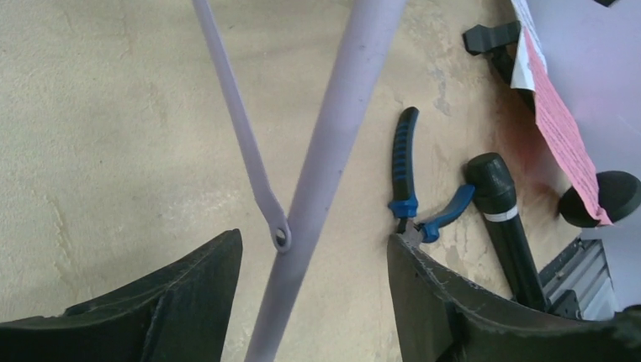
[request] In this picture, how far from the camera is the spot at (365,197)?
[reply] 308 millimeters
[request] What is the depth separation between the spot at (303,229) and the spot at (256,3), the farther of the two?
[reply] 146 millimeters
[request] Estimate how far from the lens the spot at (260,232) is.
[reply] 243 millimeters
[request] Estimate depth: the spot at (588,124).
[reply] 633 millimeters
[request] What is the distance between the spot at (260,232) and the spot at (588,124), measured point to point?
[reply] 666 millimeters
[request] Is it the spot at (32,246) or the spot at (223,217) that's closer to the camera?
[reply] the spot at (32,246)
[request] In three-dimensional space, how far apart are the spot at (365,197) and the spot at (32,246)?
[reply] 220 millimeters
